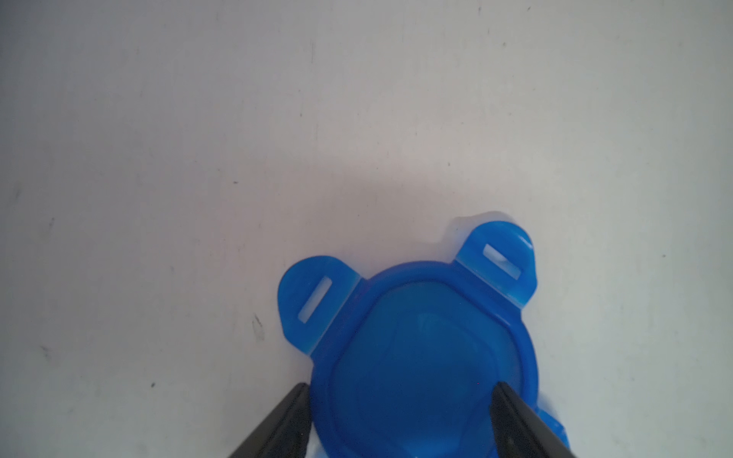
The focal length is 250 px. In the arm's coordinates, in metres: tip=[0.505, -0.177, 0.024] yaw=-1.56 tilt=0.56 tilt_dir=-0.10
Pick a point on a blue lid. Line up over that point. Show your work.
Blue lid: at (413, 337)
Spot straight below the gripper: (389, 390)
Offset right in the image ≈ 0.008 m
Offset up in the image ≈ 0.019 m
Image right, in the arm's axes = (cos(yaw), sin(yaw)) = (cos(-1.56), sin(-1.56)) = (0.011, -1.000)
Image up, in the arm's axes = (-sin(yaw), cos(yaw)) = (1.000, 0.011)
Move = offset right * image right + offset up * image up = 0.008 * (0.011, -1.000) + 0.019 * (1.000, 0.011) = (0.019, -0.008) m
Goal = tip + move = (0.505, -0.177) + (0.019, -0.008) = (0.524, -0.185) m
Distance to move = sqrt(0.019^2 + (-0.008)^2) = 0.021 m
Lined up before moving (within 0.02 m)? 0.021 >= 0.02, so no
